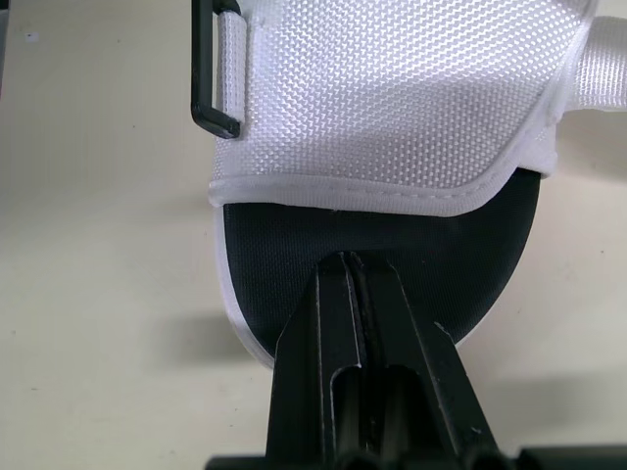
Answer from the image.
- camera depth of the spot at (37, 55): 5.1 inches
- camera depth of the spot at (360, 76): 3.5 inches
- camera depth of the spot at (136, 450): 4.0 inches
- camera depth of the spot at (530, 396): 4.2 inches
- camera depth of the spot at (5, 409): 4.0 inches
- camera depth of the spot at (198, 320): 4.3 inches
